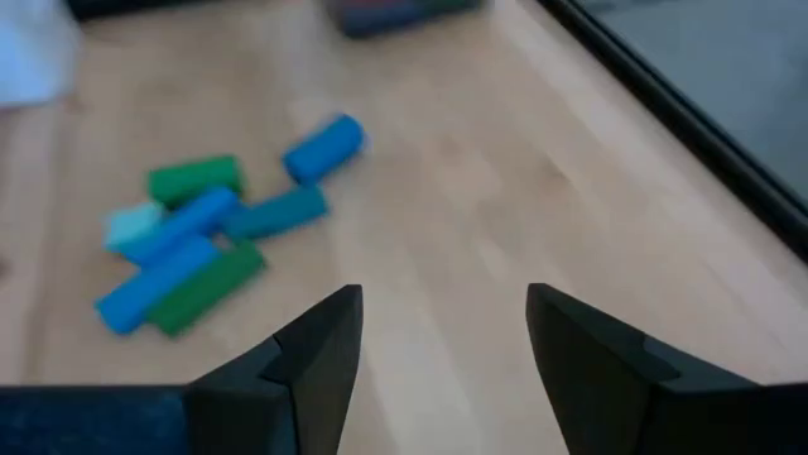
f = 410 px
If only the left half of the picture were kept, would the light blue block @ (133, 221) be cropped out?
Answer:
no
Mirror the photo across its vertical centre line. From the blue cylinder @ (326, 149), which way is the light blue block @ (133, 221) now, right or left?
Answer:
right
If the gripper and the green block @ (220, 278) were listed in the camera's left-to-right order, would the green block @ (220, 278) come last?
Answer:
no
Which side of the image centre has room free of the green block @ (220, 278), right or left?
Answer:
right
